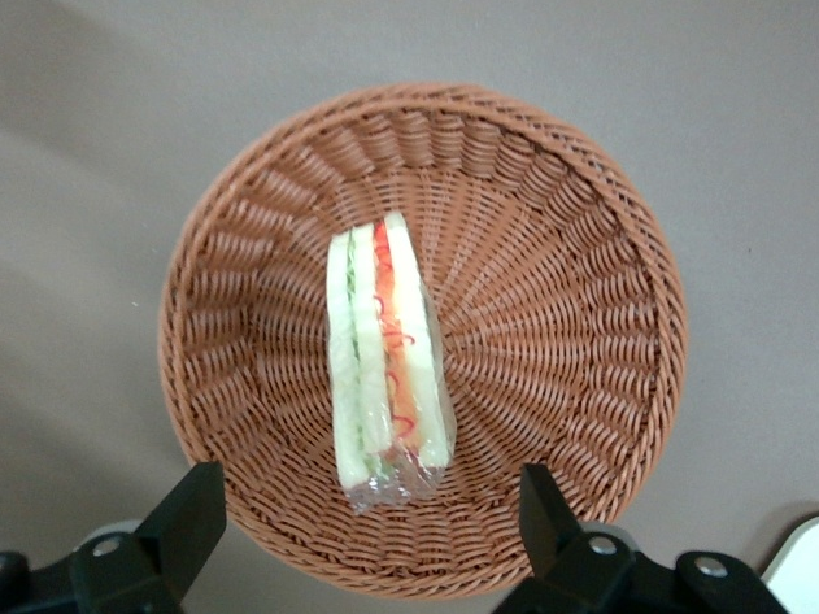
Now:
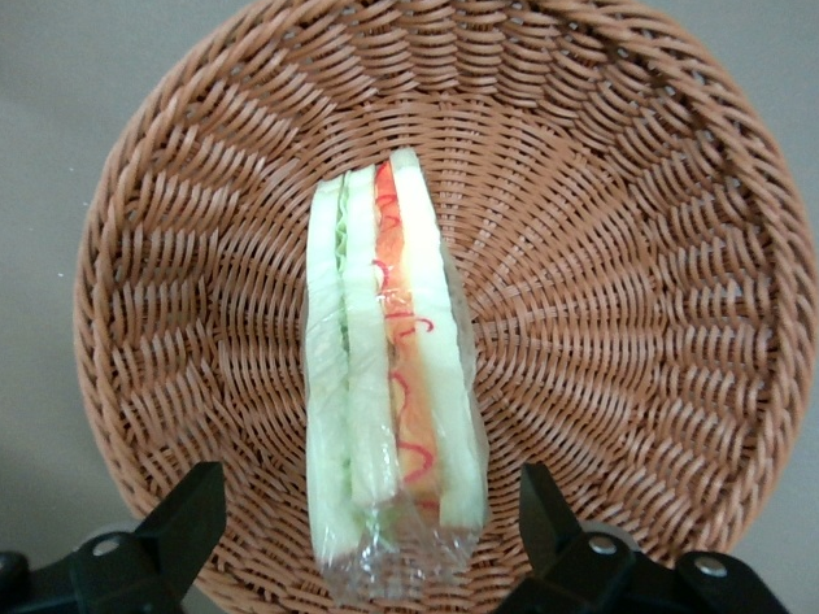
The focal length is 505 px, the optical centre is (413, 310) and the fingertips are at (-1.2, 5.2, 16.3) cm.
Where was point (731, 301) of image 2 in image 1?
[631, 318]
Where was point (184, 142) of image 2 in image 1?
[238, 211]
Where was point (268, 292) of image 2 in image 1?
[294, 315]
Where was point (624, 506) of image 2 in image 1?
[564, 472]
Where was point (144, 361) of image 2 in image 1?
[206, 368]
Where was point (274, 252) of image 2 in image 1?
[299, 285]
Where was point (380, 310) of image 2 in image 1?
[379, 331]
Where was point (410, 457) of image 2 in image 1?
[400, 424]
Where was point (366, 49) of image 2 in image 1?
[367, 143]
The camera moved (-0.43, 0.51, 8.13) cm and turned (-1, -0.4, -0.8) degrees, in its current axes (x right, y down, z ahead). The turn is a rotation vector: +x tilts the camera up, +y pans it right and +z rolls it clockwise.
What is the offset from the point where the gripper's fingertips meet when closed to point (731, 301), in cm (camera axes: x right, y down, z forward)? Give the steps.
Same point in image 1: (631, 318)
Lens distortion: small
With the camera's turn undone = (631, 318) rotated by (1, 0.4, 0.8) degrees = (635, 312)
Disparity in x = 635 - 731 = -96 px
Pixels from centre = 635 - 413 = 222 px
Depth = (focal length · move right - pixels from centre · move ahead) / disparity = (505 · (-0.43) - 222 · 8.13) / (-96) = (-217.15 - 1804.86) / (-96) = -2022.01 / (-96) = 21.1 cm
Right of the camera = (x - centre x) · depth / focal length = (731 - 413) · 21.1 / 505 = 13.3 cm
Down from the camera = (y - centre y) · depth / focal length = (301 - 310) · 21.1 / 505 = -0.4 cm
Offset = (right, down, depth) - fingertips = (13.3, -0.4, 21.1) - (-1.2, 5.2, 16.3) = (14.5, -5.6, 4.8) cm
If I closed now, would that point be between the fingertips? no
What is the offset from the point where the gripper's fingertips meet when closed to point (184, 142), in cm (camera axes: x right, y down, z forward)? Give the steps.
Same point in image 1: (238, 211)
Lens distortion: small
With the camera's turn undone = (238, 211) rotated by (1, 0.4, 0.8) degrees = (243, 200)
Disparity in x = 243 - 184 = 59 px
Pixels from centre = 243 - 413 = -170 px
Depth = (focal length · move right - pixels from centre · move ahead) / disparity = (505 · (-0.43) - (-170) · 8.13) / 59 = (-217.15 - (-1382.1)) / 59 = 1164.95 / 59 = 19.7 cm
Right of the camera = (x - centre x) · depth / focal length = (184 - 413) · 19.7 / 505 = -8.9 cm
Down from the camera = (y - centre y) · depth / focal length = (142 - 310) · 19.7 / 505 = -6.6 cm
Offset = (right, down, depth) - fingertips = (-8.9, -6.6, 19.7) - (-1.2, 5.2, 16.3) = (-7.7, -11.8, 3.4) cm
If I closed now, would that point be between the fingertips? no
